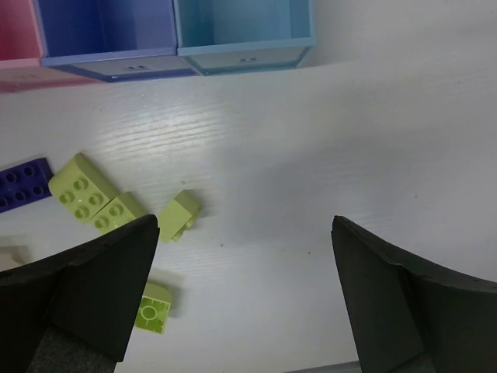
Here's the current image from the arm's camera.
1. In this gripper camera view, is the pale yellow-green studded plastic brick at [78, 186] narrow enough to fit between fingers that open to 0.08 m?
Yes.
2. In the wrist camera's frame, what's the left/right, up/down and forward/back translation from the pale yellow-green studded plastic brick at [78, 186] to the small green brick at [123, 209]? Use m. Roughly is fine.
Right by 0.03 m, then down by 0.02 m, then forward by 0.00 m.
